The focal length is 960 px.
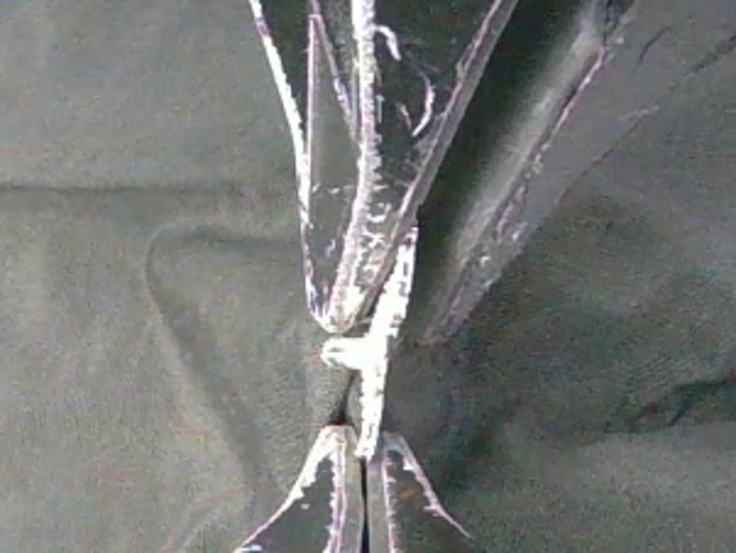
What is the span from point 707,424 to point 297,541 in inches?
4.00

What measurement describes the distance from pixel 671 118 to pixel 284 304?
0.339 ft

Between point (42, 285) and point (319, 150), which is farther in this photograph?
point (42, 285)

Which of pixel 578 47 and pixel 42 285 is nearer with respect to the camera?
pixel 578 47

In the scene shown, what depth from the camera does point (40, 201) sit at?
27.9 cm

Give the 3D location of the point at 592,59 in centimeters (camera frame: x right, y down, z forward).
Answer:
(2.5, -2.4, 10.7)

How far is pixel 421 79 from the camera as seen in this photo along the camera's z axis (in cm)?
10.0

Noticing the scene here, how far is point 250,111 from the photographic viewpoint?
267 mm

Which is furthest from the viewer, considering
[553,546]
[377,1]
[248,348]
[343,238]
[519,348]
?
[248,348]

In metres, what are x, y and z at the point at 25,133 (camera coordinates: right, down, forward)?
(-0.102, -0.042, 0.287)

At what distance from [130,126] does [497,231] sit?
174 millimetres

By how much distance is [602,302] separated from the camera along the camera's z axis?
19.1cm

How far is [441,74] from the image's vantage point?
0.100 meters

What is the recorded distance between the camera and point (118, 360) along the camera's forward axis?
258 millimetres

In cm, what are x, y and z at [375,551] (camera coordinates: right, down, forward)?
(0.1, 2.9, 9.8)

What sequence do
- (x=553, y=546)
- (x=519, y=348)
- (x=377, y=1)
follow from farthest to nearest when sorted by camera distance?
(x=519, y=348) > (x=553, y=546) > (x=377, y=1)

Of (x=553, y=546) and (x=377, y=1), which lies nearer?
(x=377, y=1)

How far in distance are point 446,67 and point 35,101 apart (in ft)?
0.721

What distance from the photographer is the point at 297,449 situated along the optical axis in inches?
9.32

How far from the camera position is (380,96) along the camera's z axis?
0.101m

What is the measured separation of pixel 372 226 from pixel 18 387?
0.593 feet

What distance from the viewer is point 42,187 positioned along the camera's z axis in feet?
0.920

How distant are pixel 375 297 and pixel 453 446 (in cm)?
5.9
